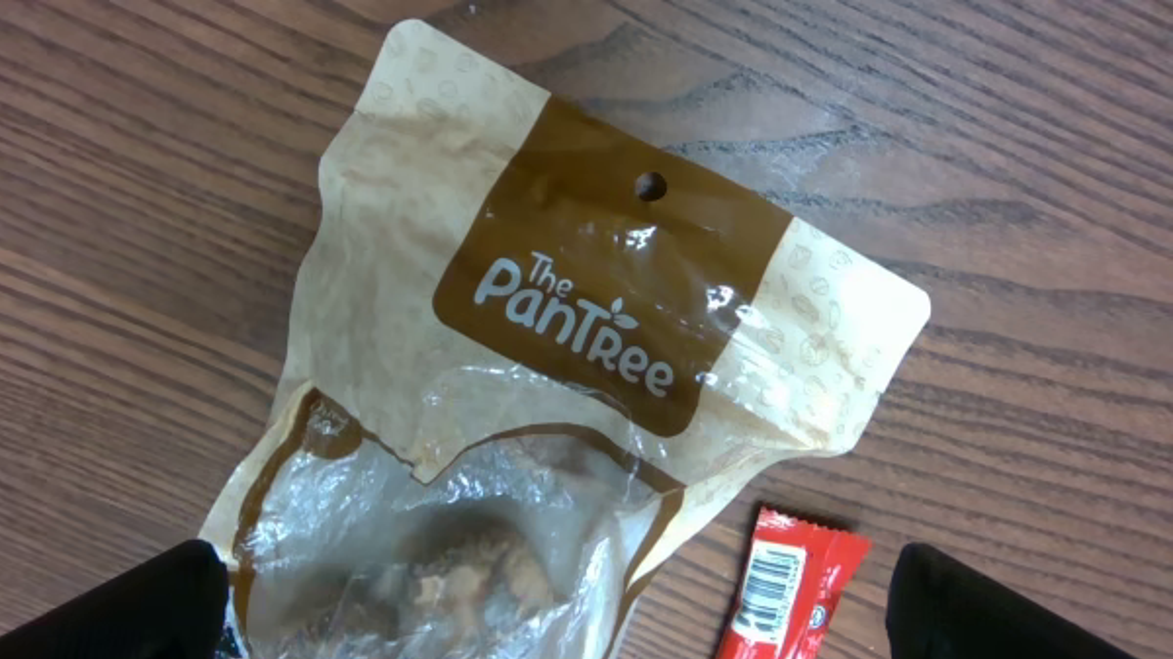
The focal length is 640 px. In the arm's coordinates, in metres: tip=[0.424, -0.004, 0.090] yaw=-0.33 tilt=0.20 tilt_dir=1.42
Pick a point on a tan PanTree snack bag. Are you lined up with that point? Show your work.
Tan PanTree snack bag: at (589, 335)
Spot straight below the gripper: (554, 420)
Gap right in the picture ≈ 0.008 m
Gap up in the picture ≈ 0.022 m
Picture right, in the arm's axes = (cos(yaw), sin(yaw)) = (cos(-0.33), sin(-0.33)) = (0.946, -0.324)
Picture up, in the arm's axes = (-sin(yaw), cos(yaw)) = (0.324, 0.946)
Move = gap right × picture right + gap up × picture up = 0.008 × (0.946, -0.324) + 0.022 × (0.324, 0.946) = (0.015, 0.018) m
Target = tip + move = (0.424, -0.004) + (0.015, 0.018) = (0.439, 0.014) m
Length of the move = √(0.015² + 0.018²) = 0.023 m
Lined up (within 0.02 m)? 0.023 ≥ 0.02, so no
